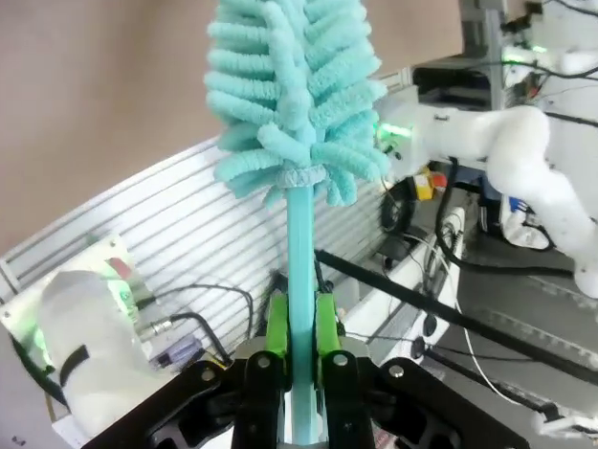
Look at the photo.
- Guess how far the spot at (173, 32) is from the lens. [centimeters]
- 32.3 centimeters
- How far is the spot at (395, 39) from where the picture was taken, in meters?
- 0.571 meters
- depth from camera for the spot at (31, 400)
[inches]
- 35.9 inches
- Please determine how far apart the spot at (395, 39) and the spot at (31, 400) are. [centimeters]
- 161.1 centimeters
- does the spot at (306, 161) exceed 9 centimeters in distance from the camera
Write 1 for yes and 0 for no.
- 1
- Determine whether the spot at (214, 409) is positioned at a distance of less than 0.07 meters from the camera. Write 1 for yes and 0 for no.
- 0
